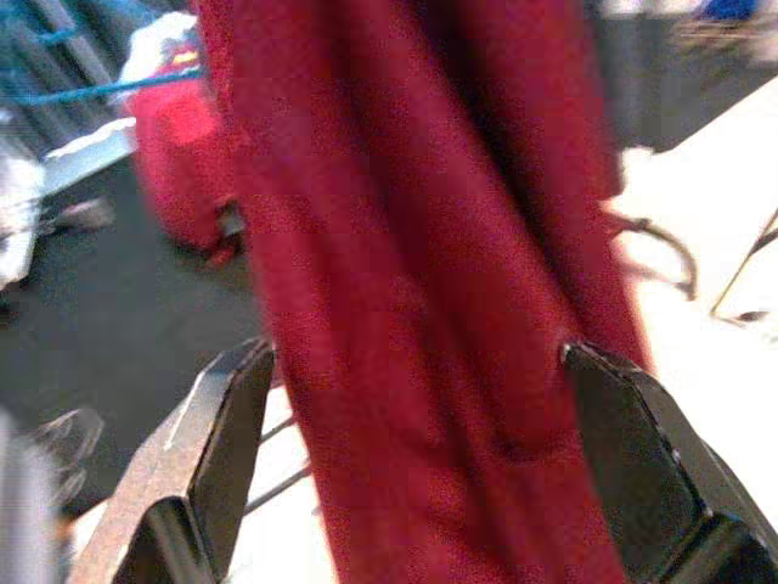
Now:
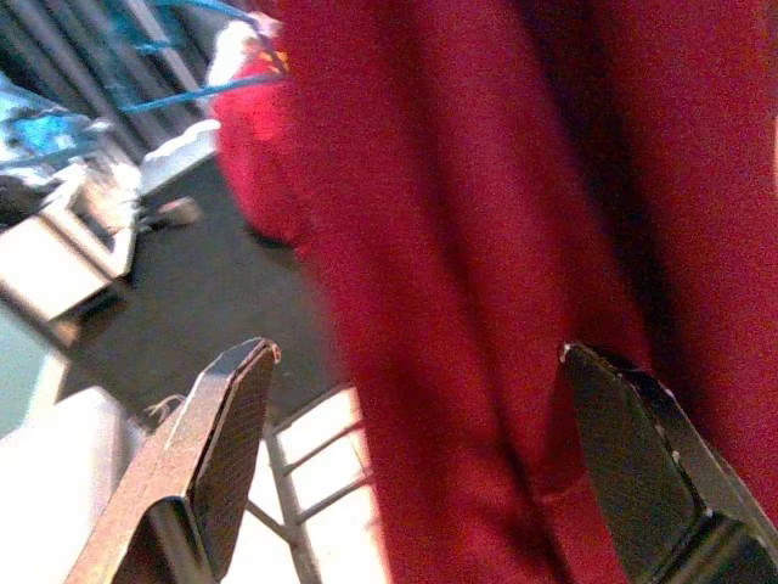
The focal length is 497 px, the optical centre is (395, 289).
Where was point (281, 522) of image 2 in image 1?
hidden
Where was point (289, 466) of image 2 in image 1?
hidden
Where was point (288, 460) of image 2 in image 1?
hidden
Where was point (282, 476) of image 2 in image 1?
hidden
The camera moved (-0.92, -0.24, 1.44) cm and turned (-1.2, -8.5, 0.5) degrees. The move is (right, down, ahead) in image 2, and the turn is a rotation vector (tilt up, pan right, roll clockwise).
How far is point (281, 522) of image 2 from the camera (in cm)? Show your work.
Same point in image 1: hidden, so can't triangulate
Depth by eye: about 88.8 cm
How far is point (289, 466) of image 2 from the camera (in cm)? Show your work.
Same point in image 1: hidden, so can't triangulate
Depth by eye: about 92.7 cm
